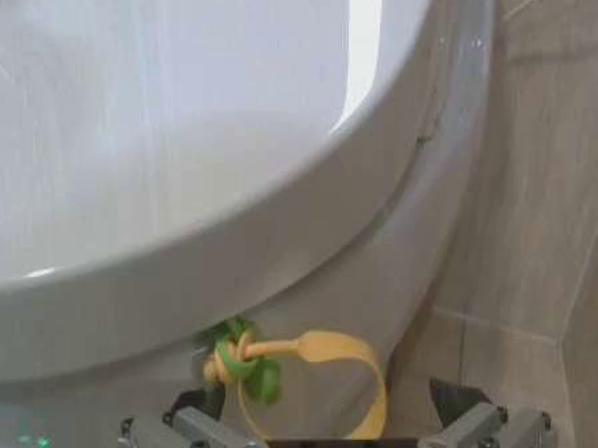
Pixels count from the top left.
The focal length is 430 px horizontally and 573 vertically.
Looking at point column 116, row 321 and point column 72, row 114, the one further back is point column 72, row 114.
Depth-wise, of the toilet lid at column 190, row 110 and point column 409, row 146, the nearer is the toilet lid at column 190, row 110.
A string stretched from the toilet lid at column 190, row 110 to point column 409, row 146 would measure 16.6 centimetres.
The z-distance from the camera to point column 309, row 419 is 28.7 centimetres.
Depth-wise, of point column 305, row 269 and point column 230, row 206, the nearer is point column 230, row 206.
